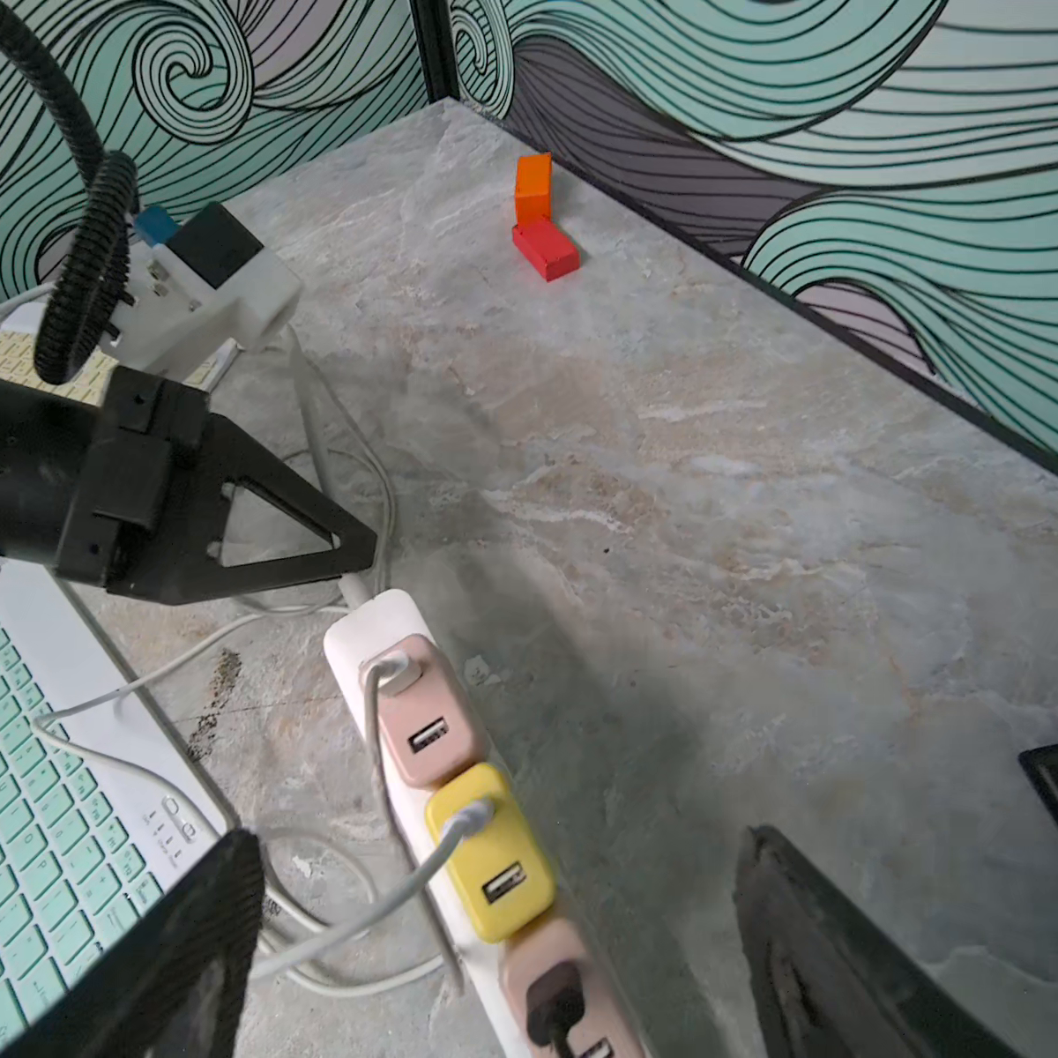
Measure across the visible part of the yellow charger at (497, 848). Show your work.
Physical size ≈ 2.6 cm
Opposite edges: (447, 873), (532, 831)
Size in pixels = √((532 - 447)² + (873 - 831)²) = 95 px
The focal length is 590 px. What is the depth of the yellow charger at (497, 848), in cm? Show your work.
Distance = focal length × physical size / size in pixels = 590 × 2.6 / 95 = 16.1 cm
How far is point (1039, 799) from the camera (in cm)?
23.7
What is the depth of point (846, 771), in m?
0.253
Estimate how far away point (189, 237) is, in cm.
24.1
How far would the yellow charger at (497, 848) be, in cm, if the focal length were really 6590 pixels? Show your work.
Distance = focal length × physical size / size in pixels = 6590 × 2.6 / 95 = 180.4 cm
